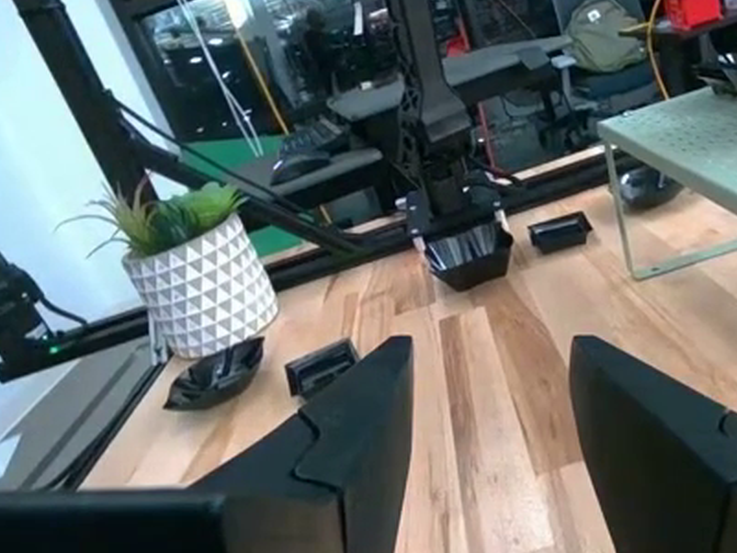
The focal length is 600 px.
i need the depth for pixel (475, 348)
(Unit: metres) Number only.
0.481

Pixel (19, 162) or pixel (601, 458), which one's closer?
pixel (601, 458)

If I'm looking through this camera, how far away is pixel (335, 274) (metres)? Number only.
0.769

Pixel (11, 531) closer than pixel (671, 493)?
yes

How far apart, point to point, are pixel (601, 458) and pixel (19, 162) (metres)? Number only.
3.331

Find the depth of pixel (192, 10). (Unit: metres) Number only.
3.331

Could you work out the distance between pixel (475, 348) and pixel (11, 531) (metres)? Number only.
0.457

